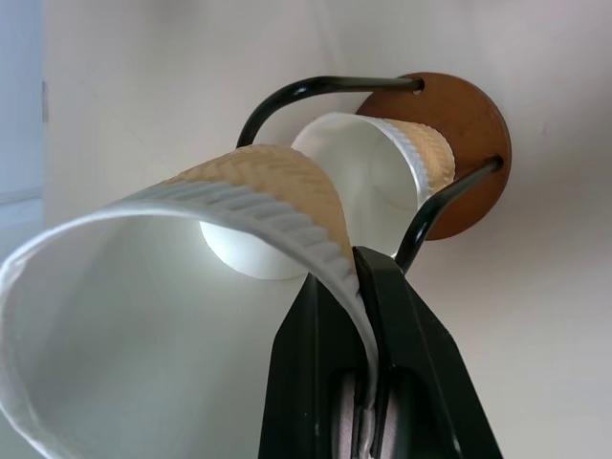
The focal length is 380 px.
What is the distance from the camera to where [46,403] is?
7.3 cm

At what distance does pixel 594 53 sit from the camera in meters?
0.18

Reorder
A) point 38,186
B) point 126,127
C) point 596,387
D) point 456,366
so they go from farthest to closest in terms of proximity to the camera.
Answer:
point 38,186 > point 126,127 > point 596,387 > point 456,366

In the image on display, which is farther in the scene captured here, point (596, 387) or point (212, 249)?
point (596, 387)

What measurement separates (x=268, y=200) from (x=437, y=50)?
20.9cm

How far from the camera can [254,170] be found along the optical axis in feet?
0.26

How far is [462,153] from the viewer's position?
8.96 inches

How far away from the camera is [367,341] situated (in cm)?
6.2

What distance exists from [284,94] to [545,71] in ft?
0.49

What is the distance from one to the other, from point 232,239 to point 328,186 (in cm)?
4.8

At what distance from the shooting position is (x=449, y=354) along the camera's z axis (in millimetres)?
61

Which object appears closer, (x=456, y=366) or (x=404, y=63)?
(x=456, y=366)

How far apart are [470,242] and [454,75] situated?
0.10m

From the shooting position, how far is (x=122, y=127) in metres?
0.46

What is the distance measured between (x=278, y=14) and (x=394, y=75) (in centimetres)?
10.6

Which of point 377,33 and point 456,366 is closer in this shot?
point 456,366

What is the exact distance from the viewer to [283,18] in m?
0.28

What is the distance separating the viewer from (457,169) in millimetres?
231

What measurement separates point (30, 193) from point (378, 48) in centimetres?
69.0

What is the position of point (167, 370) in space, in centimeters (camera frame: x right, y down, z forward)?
(-3.7, 3.7, 10.0)

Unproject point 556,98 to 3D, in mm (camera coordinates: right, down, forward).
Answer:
(133, -71, 199)

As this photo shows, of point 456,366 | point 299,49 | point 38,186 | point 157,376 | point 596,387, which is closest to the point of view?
point 456,366

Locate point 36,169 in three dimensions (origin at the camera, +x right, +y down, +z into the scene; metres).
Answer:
(-0.475, -0.109, 0.652)
